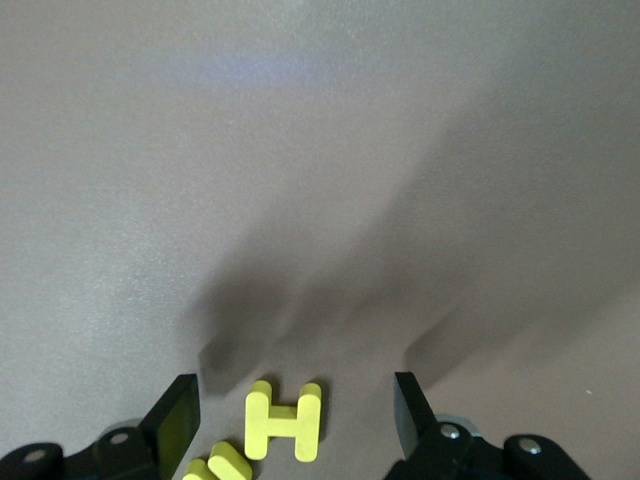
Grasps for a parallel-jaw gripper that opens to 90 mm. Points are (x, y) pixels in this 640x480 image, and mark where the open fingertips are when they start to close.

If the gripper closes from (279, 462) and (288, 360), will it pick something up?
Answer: Yes

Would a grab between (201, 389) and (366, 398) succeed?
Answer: Yes

